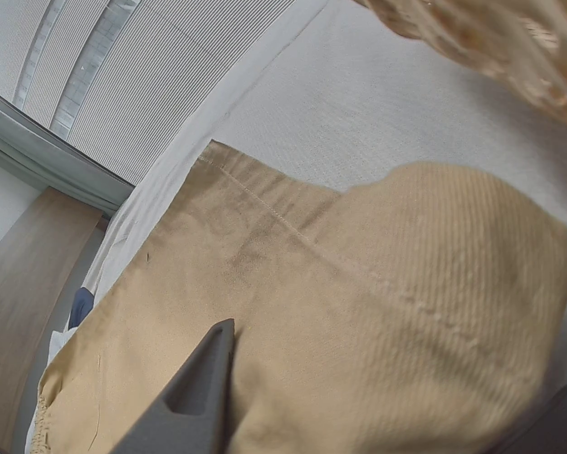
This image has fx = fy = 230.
[request] the depth at the spot at pixel 98,17, in centimeters?
[reply] 61
[request] What's the range from the camera to the spot at pixel 129,93, in centimeters?
[reply] 88
[request] Report the point-to-point distance between the spot at pixel 98,17 and the spot at pixel 50,252. Measure in centimeters.
[reply] 116
[request] How far does the spot at pixel 106,204 lie from the point of view of this shot, in centimeters?
[reply] 113
